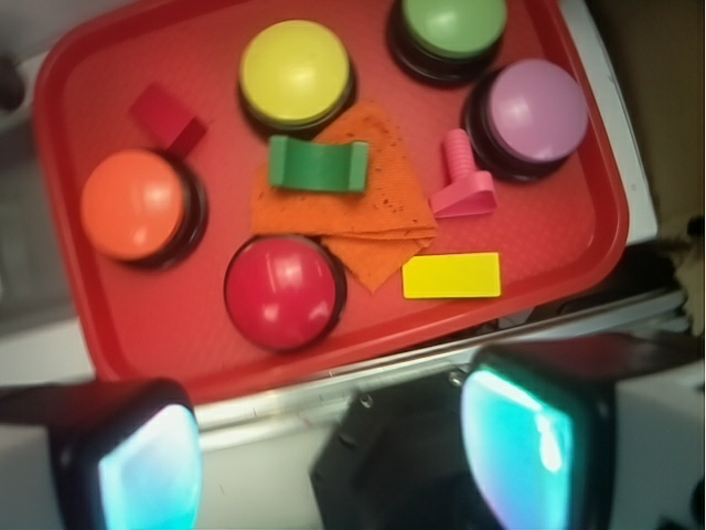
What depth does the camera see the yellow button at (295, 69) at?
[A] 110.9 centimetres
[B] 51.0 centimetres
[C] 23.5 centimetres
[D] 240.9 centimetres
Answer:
[C]
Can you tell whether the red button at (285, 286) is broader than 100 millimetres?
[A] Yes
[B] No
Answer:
[B]
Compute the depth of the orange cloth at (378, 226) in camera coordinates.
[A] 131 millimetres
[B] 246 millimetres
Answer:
[B]
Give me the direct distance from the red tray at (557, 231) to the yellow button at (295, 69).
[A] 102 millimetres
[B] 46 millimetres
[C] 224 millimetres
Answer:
[C]
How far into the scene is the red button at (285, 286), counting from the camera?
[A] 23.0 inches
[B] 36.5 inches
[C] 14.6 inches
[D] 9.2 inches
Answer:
[D]
